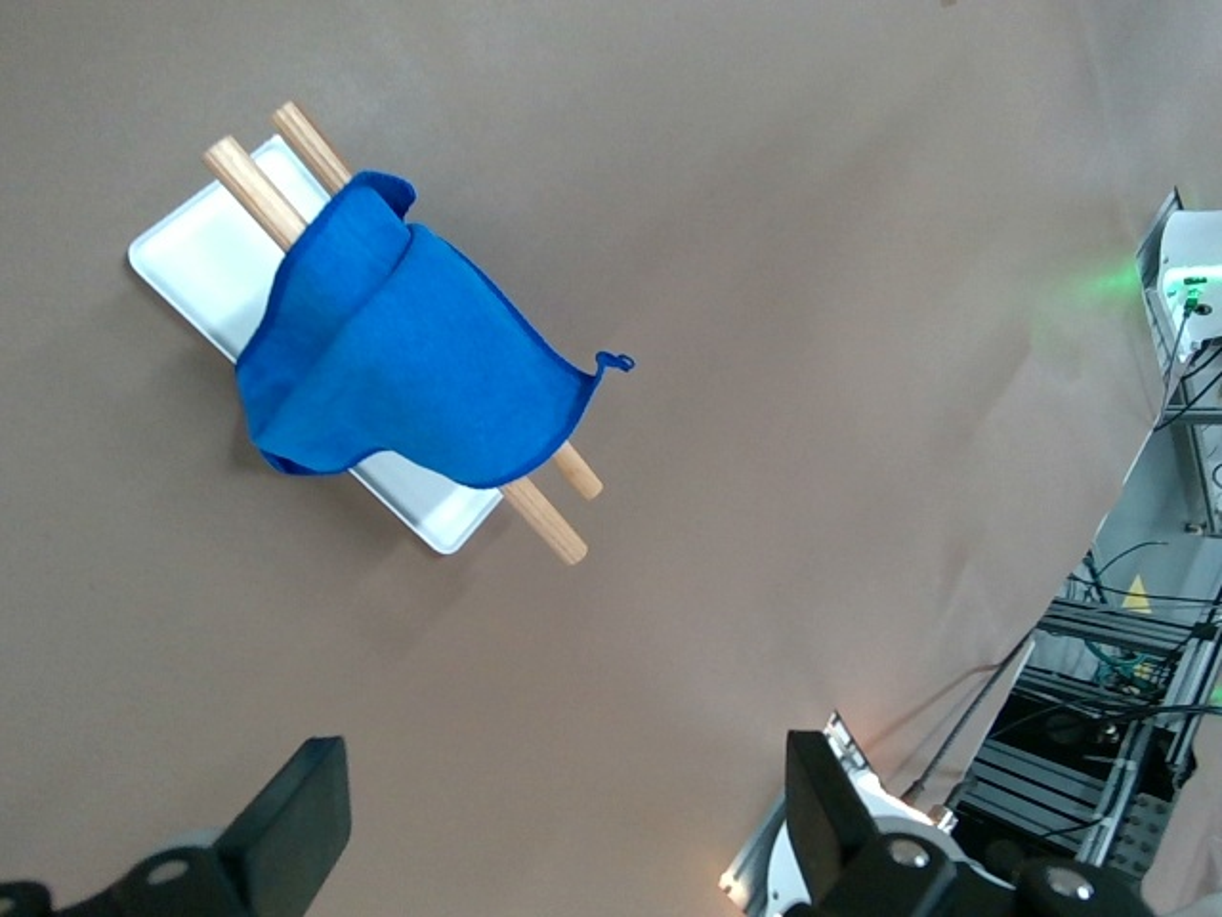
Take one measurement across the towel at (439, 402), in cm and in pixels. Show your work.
Actual size ≈ 13.5 cm
Endpoints: (277, 274), (527, 472)
Size in pixels = √((527 - 277)² + (472 - 274)²) = 319 px
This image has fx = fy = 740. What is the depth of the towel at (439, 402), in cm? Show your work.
Depth = focal length × actual size / size in pixels = 740 × 13.5 / 319 = 31.3 cm
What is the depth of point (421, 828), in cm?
47.6
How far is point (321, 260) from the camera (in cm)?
29.2
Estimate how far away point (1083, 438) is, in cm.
100.6
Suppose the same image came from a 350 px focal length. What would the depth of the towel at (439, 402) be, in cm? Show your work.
Depth = focal length × actual size / size in pixels = 350 × 13.5 / 319 = 14.8 cm
